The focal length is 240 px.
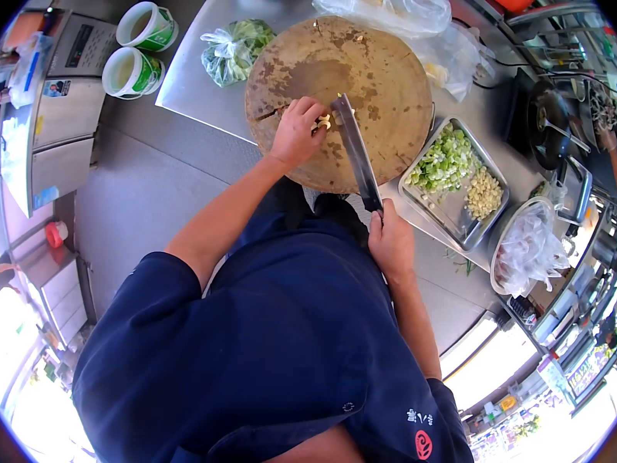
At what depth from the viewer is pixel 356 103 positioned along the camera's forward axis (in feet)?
1.469

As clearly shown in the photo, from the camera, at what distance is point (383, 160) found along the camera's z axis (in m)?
0.493

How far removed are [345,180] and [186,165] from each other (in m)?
1.228

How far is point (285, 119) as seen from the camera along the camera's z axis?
0.417 meters

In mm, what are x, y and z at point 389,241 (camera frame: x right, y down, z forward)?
(134, 17, 375)

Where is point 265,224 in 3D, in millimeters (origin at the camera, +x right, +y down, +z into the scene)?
(-88, -15, 478)

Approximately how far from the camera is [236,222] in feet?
1.211

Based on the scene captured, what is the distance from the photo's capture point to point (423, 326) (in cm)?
36.4

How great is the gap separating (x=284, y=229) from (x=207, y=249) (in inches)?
6.17

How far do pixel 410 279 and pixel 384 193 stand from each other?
12.16 inches

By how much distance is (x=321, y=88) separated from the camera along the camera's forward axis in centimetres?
43.5

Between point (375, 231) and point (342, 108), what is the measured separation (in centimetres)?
22.5

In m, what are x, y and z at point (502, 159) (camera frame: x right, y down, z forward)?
(0.635, -0.231, 0.554)

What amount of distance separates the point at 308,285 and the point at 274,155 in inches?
10.34

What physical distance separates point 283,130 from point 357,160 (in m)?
0.150

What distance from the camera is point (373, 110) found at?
0.450 metres

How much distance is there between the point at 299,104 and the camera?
0.401 metres

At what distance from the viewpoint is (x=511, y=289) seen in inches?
21.50
